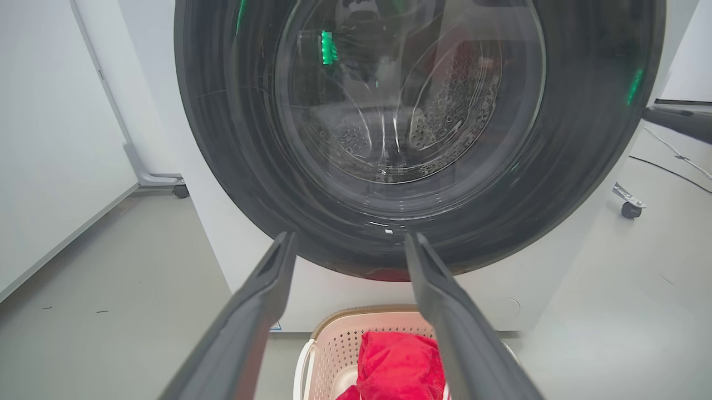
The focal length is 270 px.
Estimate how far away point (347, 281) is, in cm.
45.1
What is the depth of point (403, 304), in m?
0.460
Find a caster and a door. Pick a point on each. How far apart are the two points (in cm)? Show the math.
Caster: pixel (629, 209), depth ≈ 95.6 cm
Door: pixel (233, 166), depth ≈ 32.8 cm
Offset across the image ≈ 115.0 cm
Depth offset = 95.6 − 32.8 = 62.8 cm
Total distance = √(offset across the image² + depth offset²) = √(115.0² + 62.8²) = 131.0 cm
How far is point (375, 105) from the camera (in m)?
0.333
